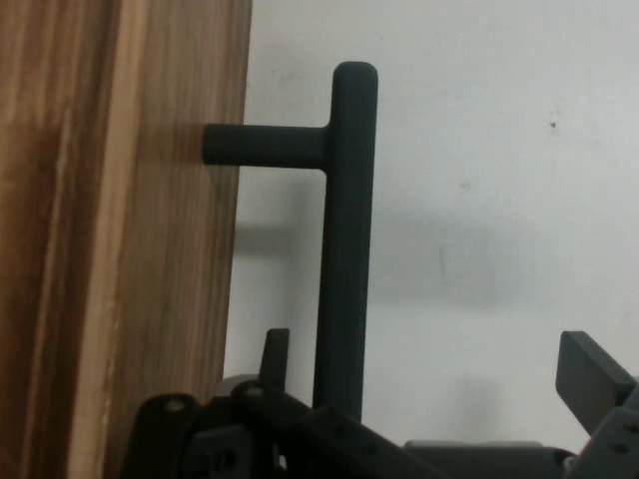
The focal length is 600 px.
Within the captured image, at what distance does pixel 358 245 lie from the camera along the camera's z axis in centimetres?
17.3

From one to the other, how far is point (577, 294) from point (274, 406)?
6.54 inches

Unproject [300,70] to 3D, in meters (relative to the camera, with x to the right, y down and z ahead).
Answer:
(-0.009, -0.075, 0.269)

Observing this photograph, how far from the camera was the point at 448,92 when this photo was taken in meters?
0.26

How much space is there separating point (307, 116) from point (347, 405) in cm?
14.1

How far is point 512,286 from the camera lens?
248 millimetres

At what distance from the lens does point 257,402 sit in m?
0.12

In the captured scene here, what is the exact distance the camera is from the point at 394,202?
258mm

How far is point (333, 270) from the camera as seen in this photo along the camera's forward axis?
17.2cm

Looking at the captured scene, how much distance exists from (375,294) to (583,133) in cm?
10.8

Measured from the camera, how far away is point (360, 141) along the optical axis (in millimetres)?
177

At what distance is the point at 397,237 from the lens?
25.6cm

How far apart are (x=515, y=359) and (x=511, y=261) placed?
0.129 ft

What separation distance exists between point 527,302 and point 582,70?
10.0 centimetres

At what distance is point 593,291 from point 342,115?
134 millimetres

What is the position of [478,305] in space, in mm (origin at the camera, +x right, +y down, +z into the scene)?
(65, 28, 248)

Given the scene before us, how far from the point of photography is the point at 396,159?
260 mm

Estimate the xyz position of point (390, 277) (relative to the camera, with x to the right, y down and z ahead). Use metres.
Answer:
(0.030, 0.017, 0.254)
